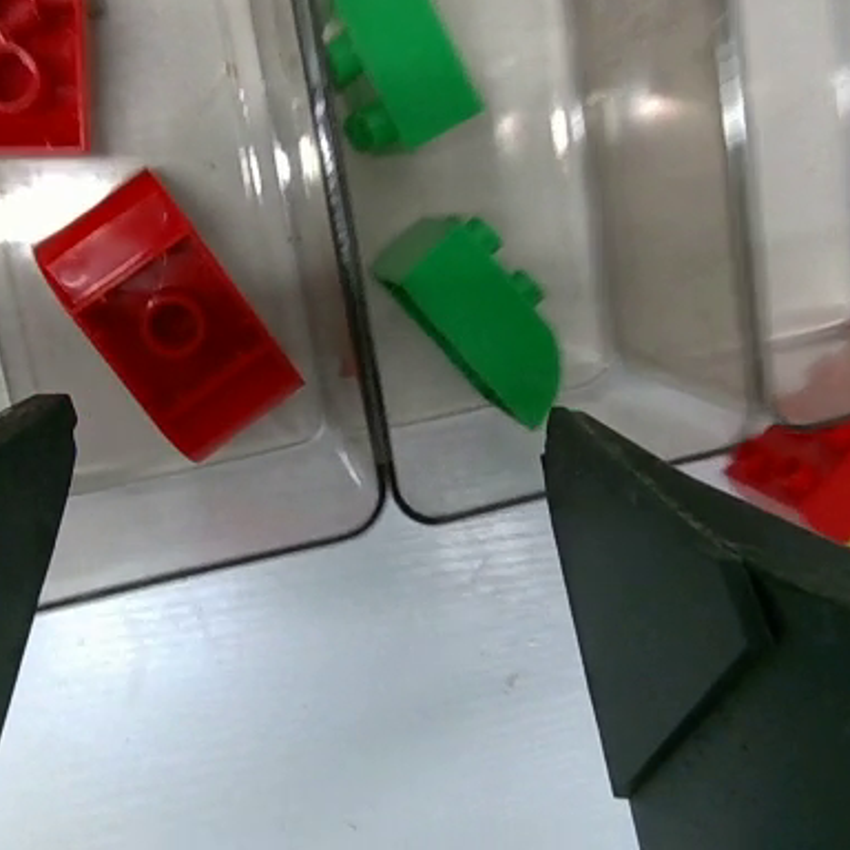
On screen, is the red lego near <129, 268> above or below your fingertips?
Above.
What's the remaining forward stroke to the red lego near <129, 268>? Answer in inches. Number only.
1.7
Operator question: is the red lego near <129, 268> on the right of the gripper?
No.
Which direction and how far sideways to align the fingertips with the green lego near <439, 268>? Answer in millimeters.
27 to the right
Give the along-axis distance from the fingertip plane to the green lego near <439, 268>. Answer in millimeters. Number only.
45
